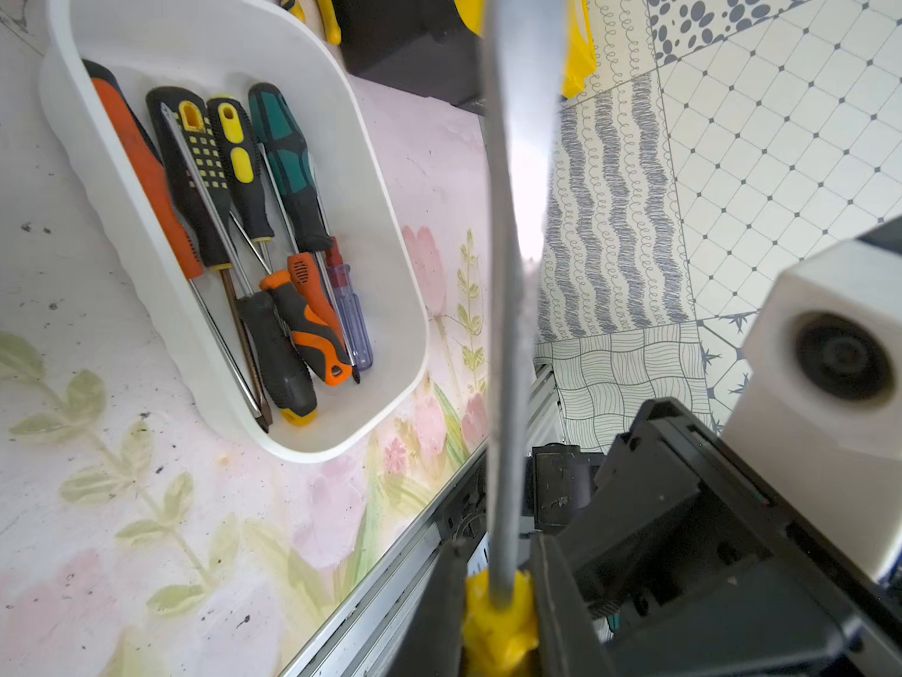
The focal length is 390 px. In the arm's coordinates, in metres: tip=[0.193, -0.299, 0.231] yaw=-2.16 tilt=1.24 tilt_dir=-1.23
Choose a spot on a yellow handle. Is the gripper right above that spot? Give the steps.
Yellow handle: at (497, 623)
Where the gripper would land: (121, 538)
Error right in the picture ≈ -0.024 m, after correcting for the viewing angle (in raw pixels, the point is right of the landing spot)
Error up in the picture ≈ -0.006 m
Picture right, in the arm's axes = (cos(yaw), sin(yaw)) = (cos(-2.16), sin(-2.16)) = (-0.556, -0.831)
Picture up, in the arm's axes = (-sin(yaw), cos(yaw)) = (0.831, -0.556)
Move = error right × picture right + error up × picture up = -0.024 × (-0.556, -0.831) + (-0.006) × (0.831, -0.556) = (0.008, 0.023) m
New position = tip + move = (0.193, -0.299) + (0.008, 0.023) = (0.201, -0.276) m
Distance to move = √(0.008² + 0.023²) = 0.024 m
Lined up (within 0.02 m)? 0.024 ≥ 0.02, so no
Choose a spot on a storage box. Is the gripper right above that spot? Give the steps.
Storage box: at (380, 199)
Where the gripper would land: (121, 538)
Error right in the picture ≈ 0.070 m
Error up in the picture ≈ 0.220 m
Picture right, in the arm's axes = (cos(yaw), sin(yaw)) = (cos(-2.16), sin(-2.16)) = (-0.556, -0.831)
Picture up, in the arm's axes = (-sin(yaw), cos(yaw)) = (0.831, -0.556)
Move = error right × picture right + error up × picture up = 0.070 × (-0.556, -0.831) + 0.220 × (0.831, -0.556) = (0.144, -0.180) m
New position = tip + move = (0.193, -0.299) + (0.144, -0.180) = (0.337, -0.479) m
Distance to move = √(0.144² + (-0.180)²) = 0.231 m
Lined up (within 0.02 m)? 0.231 ≥ 0.02, so no
